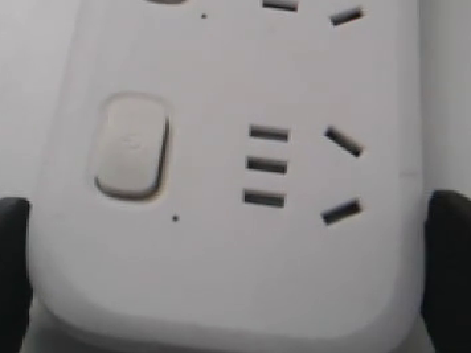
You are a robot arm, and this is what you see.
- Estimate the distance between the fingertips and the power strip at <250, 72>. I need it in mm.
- 37 millimeters
